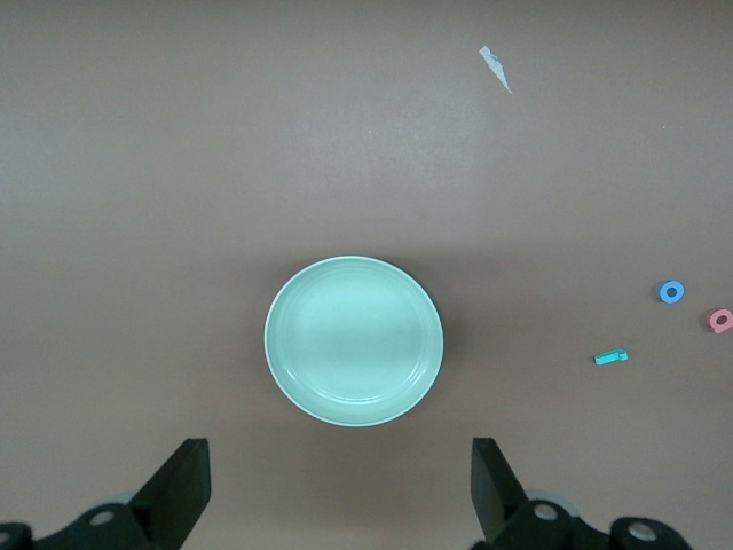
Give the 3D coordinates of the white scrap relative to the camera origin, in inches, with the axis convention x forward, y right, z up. [17.7, 4.9, 8.8]
